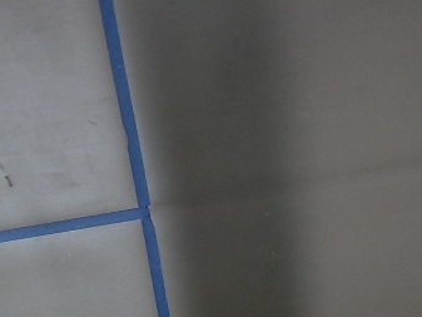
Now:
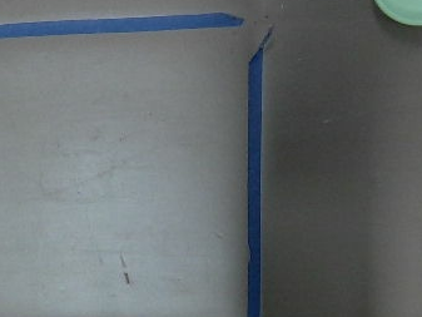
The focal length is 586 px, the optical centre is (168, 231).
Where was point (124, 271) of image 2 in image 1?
[4, 174]
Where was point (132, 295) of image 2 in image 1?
[17, 197]
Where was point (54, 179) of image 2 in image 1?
out of view
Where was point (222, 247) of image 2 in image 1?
[98, 133]
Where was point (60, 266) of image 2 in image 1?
out of view
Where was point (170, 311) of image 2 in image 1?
[60, 207]
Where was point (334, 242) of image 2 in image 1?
[209, 110]
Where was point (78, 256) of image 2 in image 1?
out of view
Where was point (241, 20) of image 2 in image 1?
out of view
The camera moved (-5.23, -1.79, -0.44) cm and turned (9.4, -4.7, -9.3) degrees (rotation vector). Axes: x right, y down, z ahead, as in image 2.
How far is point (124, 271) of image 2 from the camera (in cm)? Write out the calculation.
Match in image 1: (4, 174)
Lens distortion: small
Without the rotation = (4, 174) rotated by (-9.4, 4.7, 9.3) degrees = (59, 249)
Shift in x = 59 - 124 = -65 px
Pixels from centre = 59 - 168 = -109 px
Depth = (focal length * move right - pixels from centre * move ahead) / shift = (586 * (-5.23) - (-109) * (-0.44)) / (-65) = (-3064.78 - 47.96) / (-65) = -3112.74 / (-65) = 47.9 cm
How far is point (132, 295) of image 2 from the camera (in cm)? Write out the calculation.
Match in image 1: (17, 197)
Lens distortion: small
Without the rotation = (17, 197) rotated by (-9.4, 4.7, 9.3) degrees = (67, 273)
Shift in x = 67 - 132 = -65 px
Pixels from centre = 67 - 168 = -101 px
Depth = (focal length * move right - pixels from centre * move ahead) / shift = (586 * (-5.23) - (-101) * (-0.44)) / (-65) = (-3064.78 - 44.44) / (-65) = -3109.22 / (-65) = 47.8 cm
